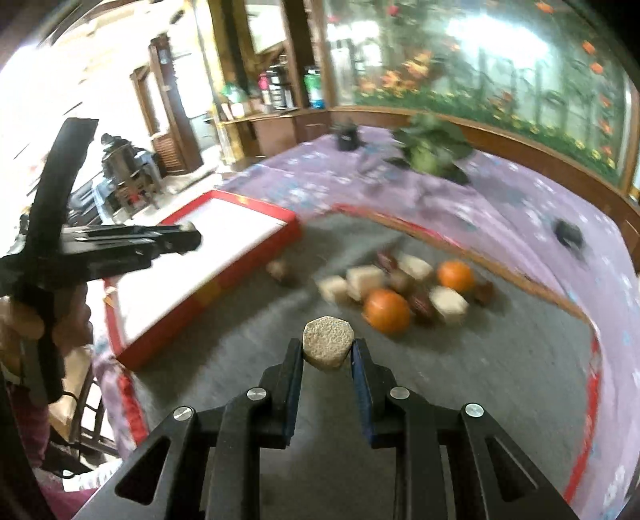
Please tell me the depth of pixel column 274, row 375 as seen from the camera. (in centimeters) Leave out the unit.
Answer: 8.6
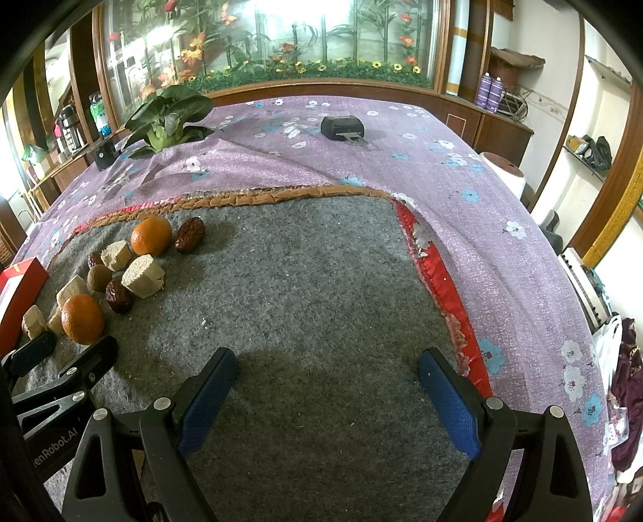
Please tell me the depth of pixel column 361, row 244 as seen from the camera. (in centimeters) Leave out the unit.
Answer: 15.9
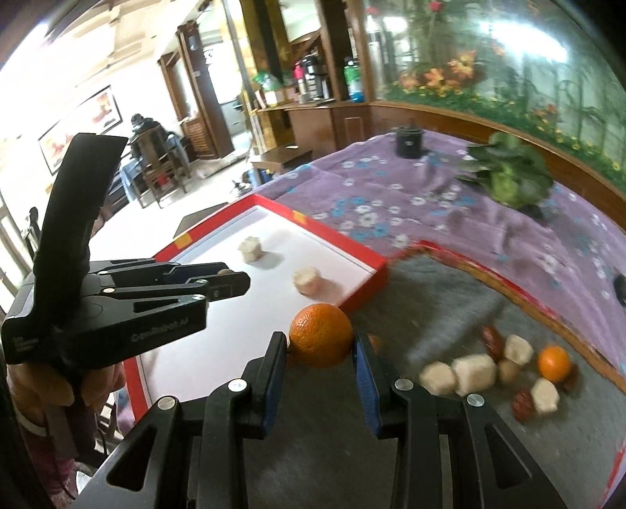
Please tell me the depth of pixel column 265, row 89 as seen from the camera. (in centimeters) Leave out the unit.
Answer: 148.7
